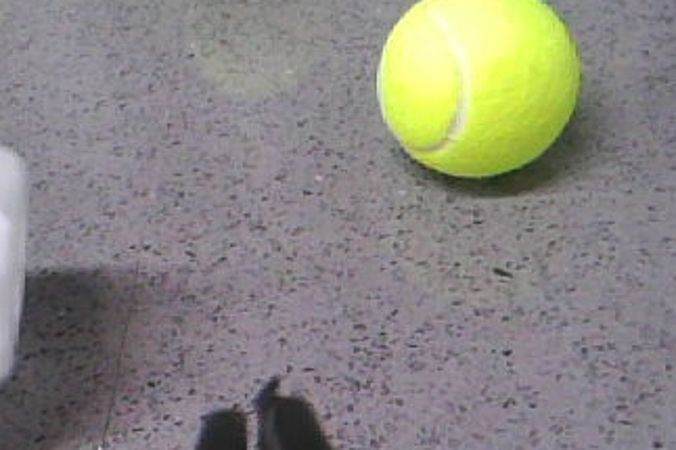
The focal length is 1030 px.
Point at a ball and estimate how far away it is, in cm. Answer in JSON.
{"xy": [482, 68], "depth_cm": 33.0}
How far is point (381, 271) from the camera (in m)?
0.340
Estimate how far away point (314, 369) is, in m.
0.312
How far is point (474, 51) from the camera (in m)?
0.332
